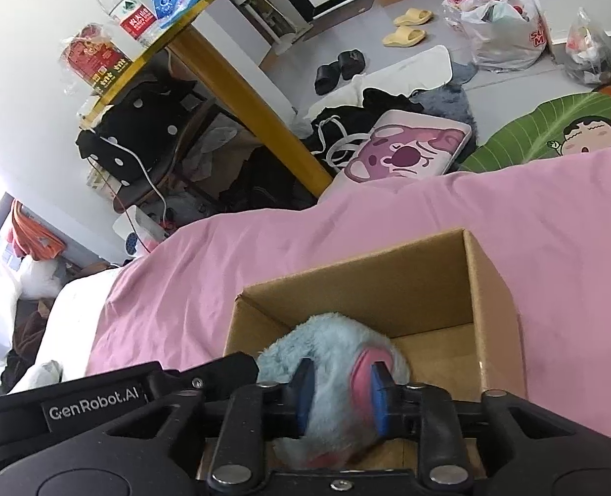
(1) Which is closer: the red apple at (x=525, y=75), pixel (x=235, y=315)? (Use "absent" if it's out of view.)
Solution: absent
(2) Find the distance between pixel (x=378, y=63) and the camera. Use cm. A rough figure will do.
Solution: 145 cm
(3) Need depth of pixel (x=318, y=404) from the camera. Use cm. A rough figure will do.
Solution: 18 cm
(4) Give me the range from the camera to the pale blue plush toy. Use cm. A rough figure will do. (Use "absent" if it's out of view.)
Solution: 19 cm
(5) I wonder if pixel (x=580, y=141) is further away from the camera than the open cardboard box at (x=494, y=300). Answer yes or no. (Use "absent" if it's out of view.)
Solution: yes
